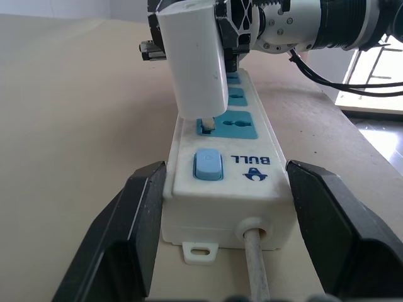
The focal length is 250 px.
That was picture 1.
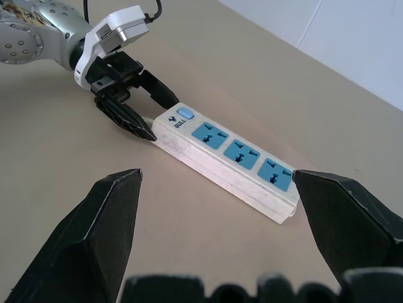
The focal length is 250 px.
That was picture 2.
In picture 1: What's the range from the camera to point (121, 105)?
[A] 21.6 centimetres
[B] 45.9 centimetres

[A]

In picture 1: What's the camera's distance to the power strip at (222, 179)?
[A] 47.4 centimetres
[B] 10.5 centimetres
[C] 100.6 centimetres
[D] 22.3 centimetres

[B]

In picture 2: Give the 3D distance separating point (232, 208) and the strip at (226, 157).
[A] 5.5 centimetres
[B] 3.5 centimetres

[A]

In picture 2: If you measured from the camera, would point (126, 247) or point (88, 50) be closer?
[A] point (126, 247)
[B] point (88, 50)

[A]

